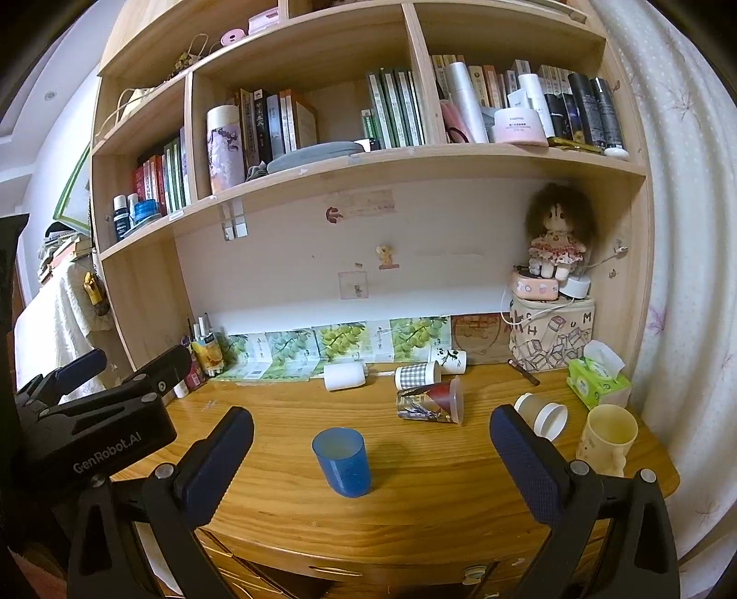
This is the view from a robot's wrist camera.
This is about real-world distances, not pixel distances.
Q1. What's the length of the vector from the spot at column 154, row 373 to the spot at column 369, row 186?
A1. about 0.620 metres

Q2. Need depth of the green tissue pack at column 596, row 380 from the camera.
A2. about 0.402 metres

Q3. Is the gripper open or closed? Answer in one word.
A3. Open

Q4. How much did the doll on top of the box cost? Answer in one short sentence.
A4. The photo can't tell me the doll's price.

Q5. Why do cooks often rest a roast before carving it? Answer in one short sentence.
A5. Resting helps the meat keep more of its juices when it is cut.

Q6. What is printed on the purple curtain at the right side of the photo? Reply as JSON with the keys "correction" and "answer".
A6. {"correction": "The curtain is white, not purple.", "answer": "Pale pink flower-like shapes"}

